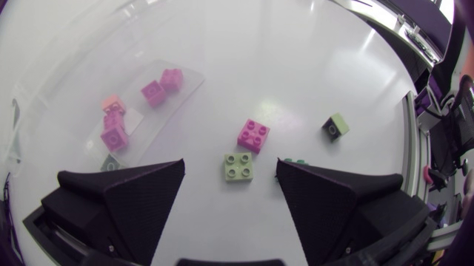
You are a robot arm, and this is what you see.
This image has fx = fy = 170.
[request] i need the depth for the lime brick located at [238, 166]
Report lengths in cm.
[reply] Its depth is about 18.7 centimetres.
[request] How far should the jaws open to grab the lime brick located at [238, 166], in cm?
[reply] Looks like 3.1 centimetres.
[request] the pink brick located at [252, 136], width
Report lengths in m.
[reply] My estimate is 0.031 metres.
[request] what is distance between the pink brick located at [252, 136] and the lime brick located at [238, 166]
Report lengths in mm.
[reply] 42 millimetres
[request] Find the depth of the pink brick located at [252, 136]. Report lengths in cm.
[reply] That's 20.5 centimetres.
